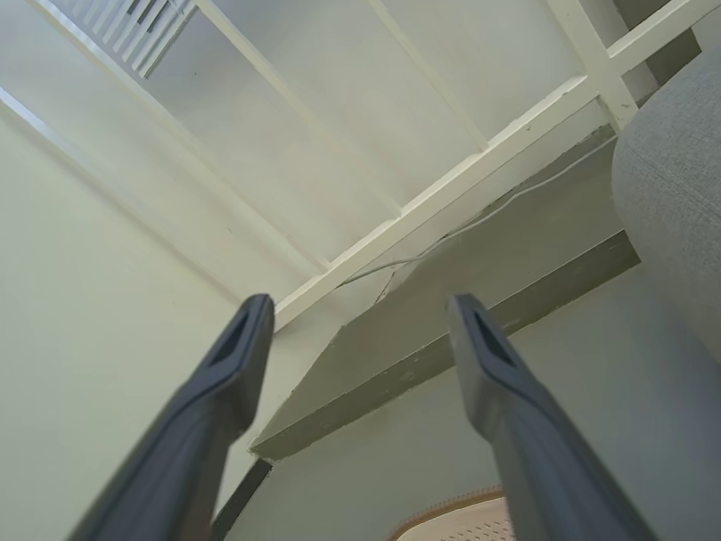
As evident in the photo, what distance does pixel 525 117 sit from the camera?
74.5 centimetres

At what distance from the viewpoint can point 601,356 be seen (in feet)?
2.097

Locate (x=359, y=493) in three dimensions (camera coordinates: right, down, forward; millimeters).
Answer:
(-2, 409, 790)

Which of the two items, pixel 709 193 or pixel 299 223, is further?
pixel 299 223

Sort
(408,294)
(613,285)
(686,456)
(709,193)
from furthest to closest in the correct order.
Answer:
(408,294), (613,285), (686,456), (709,193)

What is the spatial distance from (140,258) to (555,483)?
0.975m

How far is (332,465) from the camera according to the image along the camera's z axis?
2.923 feet

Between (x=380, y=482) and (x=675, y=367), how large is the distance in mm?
491

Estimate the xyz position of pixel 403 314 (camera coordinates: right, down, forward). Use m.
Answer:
(0.094, 0.097, 0.961)

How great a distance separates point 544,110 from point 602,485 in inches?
30.28

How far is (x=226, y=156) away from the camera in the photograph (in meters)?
1.020

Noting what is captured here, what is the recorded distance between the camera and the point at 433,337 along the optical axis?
0.825 metres

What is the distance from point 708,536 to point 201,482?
1.826 feet

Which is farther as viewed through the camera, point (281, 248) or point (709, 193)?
point (281, 248)

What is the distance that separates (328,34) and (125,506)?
3.238 feet

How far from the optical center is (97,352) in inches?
33.75

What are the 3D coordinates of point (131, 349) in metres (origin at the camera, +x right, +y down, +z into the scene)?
(-0.481, 0.167, 0.889)

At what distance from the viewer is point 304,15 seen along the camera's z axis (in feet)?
2.875

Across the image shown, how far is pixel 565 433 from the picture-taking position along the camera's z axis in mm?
72

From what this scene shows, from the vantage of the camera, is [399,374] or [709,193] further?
[399,374]

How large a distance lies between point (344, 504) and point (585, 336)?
51.5cm

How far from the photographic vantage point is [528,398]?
7.9 cm

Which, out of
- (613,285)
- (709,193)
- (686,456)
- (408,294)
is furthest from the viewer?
(408,294)
